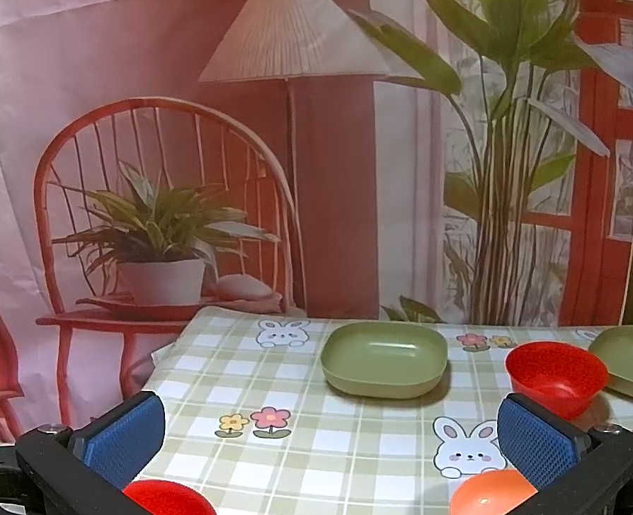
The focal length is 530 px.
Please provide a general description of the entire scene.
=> A table covered with a green and white checked cloth, decorated with rabbits and flowers, holds green dishes along with red and orange bowls. Two dark gripper fingers with blue pads extend into view from the lower corners. Behind the table hangs a printed backdrop depicting a red chair, a lamp and leafy plants.
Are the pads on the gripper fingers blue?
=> Yes, they are blue.
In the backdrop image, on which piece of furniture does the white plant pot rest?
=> On the red chair
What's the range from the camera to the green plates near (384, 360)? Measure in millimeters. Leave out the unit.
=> 681
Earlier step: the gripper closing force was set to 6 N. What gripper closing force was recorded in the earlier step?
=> 6 N
